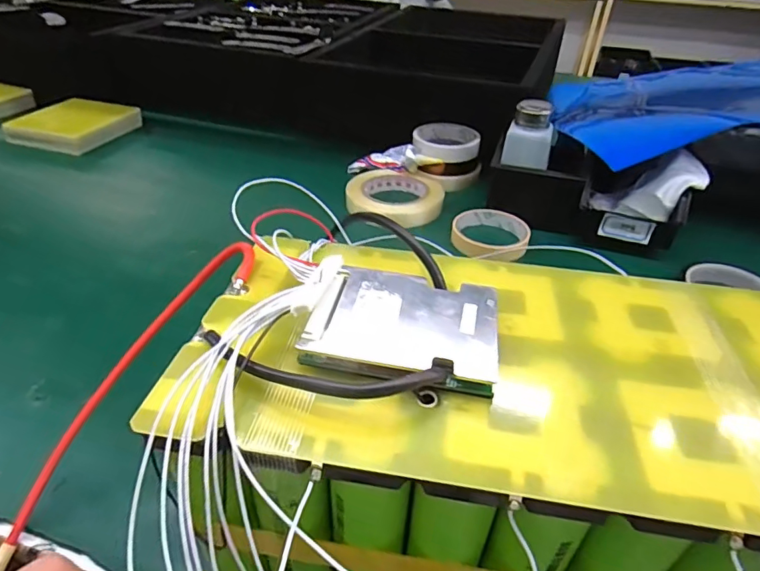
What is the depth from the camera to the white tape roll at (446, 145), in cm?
66.3
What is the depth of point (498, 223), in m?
0.535
